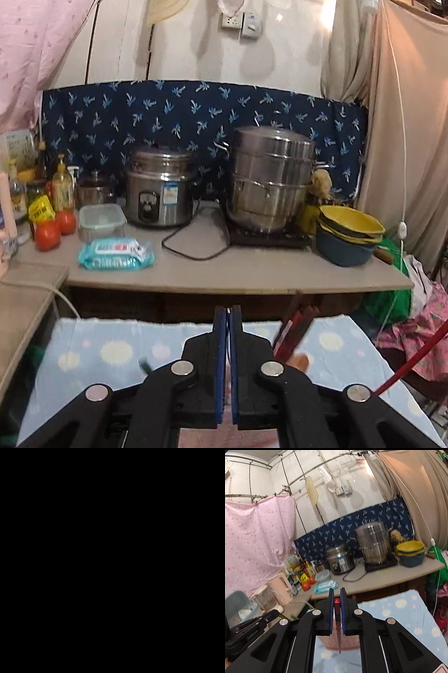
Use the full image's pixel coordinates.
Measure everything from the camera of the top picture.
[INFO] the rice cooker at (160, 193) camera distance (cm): 85.9
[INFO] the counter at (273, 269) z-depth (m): 0.770
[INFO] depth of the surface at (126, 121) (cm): 103.3
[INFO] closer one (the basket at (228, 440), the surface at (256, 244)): basket at (228, 440)
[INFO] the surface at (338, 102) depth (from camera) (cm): 108.4
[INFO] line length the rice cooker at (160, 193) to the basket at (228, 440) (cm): 72.5
